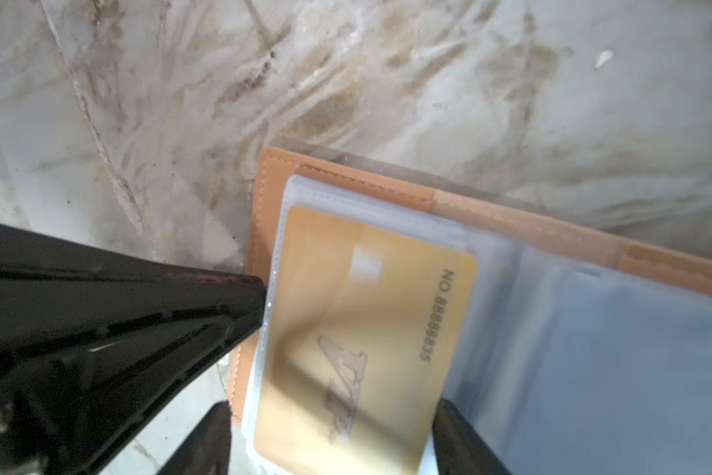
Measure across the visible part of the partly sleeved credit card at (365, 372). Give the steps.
True span ≈ 5.3 cm
Edge pixels: (267, 345), (440, 393)
Span in pixels = √((440 - 267)² + (393 - 345)²) = 180 px
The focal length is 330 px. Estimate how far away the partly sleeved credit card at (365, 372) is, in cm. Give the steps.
Distance from the camera = focal length · true span / span in pixels = 330 · 5.3 / 180 = 9.7 cm
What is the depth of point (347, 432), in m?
0.10
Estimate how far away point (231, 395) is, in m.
0.14
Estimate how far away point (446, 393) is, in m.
0.09
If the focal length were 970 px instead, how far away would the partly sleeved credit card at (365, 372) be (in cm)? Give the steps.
Distance from the camera = focal length · true span / span in pixels = 970 · 5.3 / 180 = 28.6 cm
